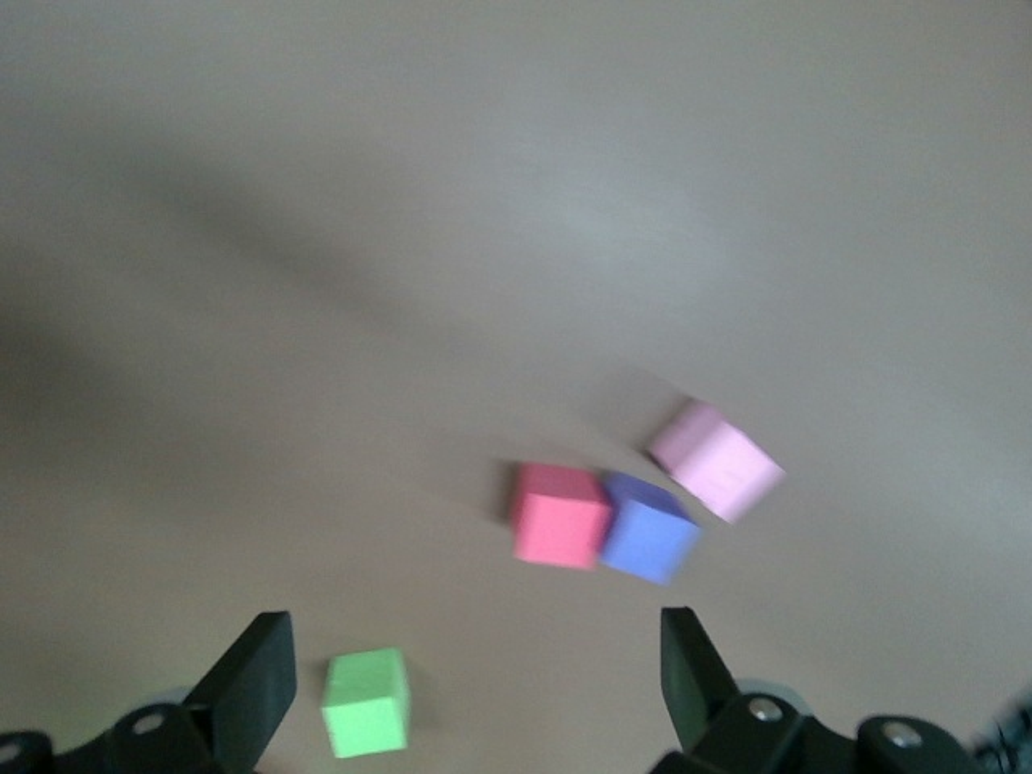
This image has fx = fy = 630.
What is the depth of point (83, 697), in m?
0.563
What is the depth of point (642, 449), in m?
0.543
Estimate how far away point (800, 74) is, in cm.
45.5
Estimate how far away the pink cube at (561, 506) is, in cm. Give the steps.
Physical size ≈ 7.9 cm
Edge pixels: (554, 563), (567, 468)
Size in the image = √((567 − 554)² + (563 − 468)²) = 96 px
Depth = focal length × physical size ÷ size in the image = 630 × 7.9 ÷ 96 = 51.8 cm
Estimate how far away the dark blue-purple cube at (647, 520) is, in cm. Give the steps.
Physical size ≈ 7.5 cm
Edge pixels: (629, 571), (659, 488)
Size in the image = √((659 − 629)² + (571 − 488)²) = 88 px
Depth = focal length × physical size ÷ size in the image = 630 × 7.5 ÷ 88 = 53.7 cm
